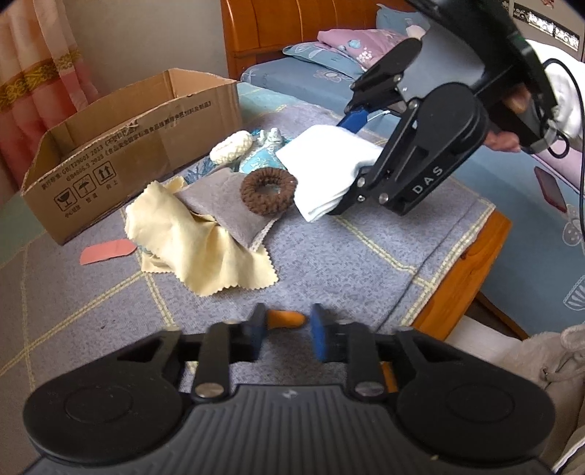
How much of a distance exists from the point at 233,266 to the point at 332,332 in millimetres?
91

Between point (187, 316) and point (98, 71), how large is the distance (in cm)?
111.1

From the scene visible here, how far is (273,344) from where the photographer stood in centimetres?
15.6

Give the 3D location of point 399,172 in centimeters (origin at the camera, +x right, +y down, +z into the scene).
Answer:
(6.3, -4.2, 14.3)

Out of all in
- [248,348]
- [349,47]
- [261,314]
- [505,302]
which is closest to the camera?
[248,348]

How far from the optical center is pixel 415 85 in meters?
0.145

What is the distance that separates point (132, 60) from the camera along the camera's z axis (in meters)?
0.763

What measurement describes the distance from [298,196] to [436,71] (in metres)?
0.130

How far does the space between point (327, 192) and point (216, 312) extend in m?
0.108

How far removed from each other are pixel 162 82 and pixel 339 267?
44.8cm

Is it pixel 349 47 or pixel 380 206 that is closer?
pixel 380 206

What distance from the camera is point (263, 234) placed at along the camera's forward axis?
0.661 ft

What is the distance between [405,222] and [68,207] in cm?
31.4

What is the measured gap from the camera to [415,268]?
7.28 inches

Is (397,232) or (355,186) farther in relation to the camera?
(397,232)

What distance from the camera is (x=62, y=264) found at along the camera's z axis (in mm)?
199

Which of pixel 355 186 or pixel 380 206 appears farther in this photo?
pixel 380 206

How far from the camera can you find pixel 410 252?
19.4 cm

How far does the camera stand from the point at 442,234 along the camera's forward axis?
0.203 m

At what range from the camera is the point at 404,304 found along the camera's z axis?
0.169 m

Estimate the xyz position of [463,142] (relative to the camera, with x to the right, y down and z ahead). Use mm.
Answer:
(90, -53, 113)

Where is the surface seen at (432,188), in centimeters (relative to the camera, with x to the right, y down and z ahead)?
(8.0, -3.2, 13.5)

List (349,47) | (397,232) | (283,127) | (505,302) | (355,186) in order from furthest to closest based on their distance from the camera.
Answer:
(349,47) > (505,302) > (283,127) > (397,232) > (355,186)
